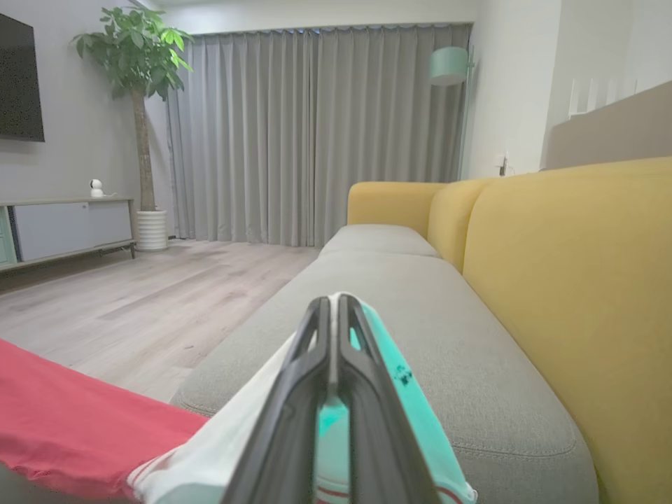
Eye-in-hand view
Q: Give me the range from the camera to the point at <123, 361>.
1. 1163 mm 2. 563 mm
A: 1. 1163 mm
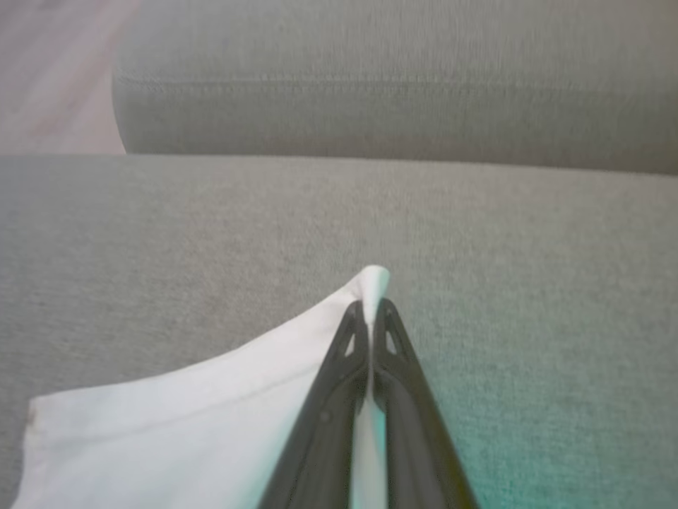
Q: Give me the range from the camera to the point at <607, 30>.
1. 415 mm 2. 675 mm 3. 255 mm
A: 3. 255 mm
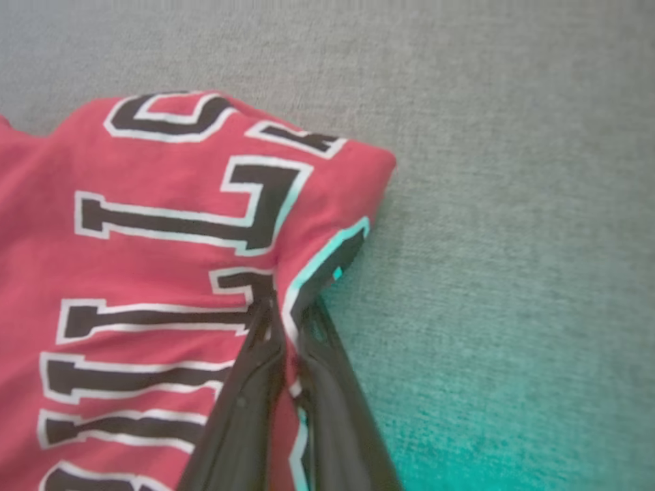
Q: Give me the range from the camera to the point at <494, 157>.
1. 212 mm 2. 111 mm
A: 2. 111 mm
